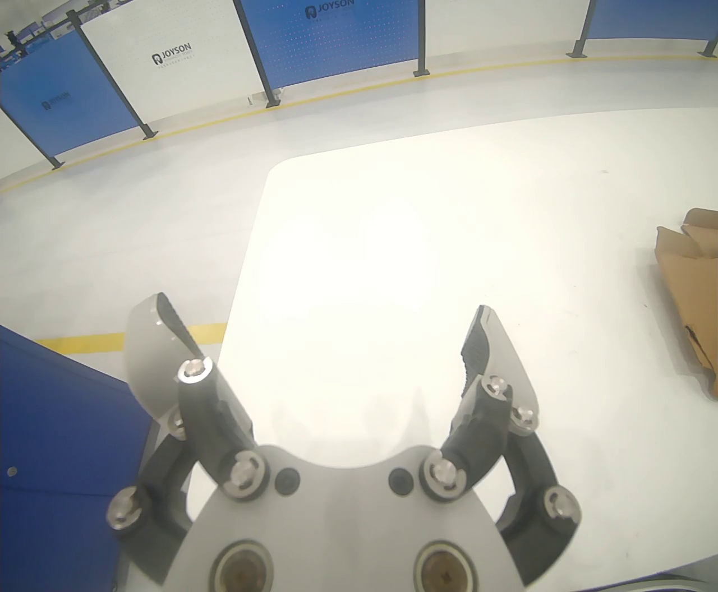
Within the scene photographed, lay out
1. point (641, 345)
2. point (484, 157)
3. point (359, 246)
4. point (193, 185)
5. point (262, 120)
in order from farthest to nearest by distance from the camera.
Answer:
point (262, 120), point (193, 185), point (484, 157), point (359, 246), point (641, 345)

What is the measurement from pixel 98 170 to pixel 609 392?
413.3 cm

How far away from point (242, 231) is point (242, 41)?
6.768 feet

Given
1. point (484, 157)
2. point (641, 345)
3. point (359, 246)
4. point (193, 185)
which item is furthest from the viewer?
point (193, 185)

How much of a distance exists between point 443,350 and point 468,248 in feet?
0.459

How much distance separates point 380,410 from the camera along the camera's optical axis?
0.230 meters

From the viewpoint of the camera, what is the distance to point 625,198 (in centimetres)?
32.5

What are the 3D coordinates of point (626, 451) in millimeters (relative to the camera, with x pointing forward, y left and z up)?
(182, -209, -117)

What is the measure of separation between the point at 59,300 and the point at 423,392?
7.743 ft

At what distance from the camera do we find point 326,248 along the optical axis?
36.3cm

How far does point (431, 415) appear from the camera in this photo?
0.726 feet

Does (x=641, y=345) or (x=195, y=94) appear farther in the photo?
(x=195, y=94)

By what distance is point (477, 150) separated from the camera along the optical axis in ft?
1.423

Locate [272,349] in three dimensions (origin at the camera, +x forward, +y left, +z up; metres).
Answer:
(0.285, 0.081, -0.057)

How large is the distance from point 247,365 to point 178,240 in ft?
5.923

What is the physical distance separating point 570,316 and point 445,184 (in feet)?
0.816

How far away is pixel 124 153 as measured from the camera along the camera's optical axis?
2850 mm

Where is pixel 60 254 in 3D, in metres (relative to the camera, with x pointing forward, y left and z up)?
(1.916, 2.218, 0.316)

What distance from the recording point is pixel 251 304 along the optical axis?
0.328 metres

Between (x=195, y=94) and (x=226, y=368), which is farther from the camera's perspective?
(x=195, y=94)

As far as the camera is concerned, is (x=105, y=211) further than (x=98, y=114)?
No

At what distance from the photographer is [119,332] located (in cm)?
135.0

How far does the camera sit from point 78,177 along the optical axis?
277.1 cm
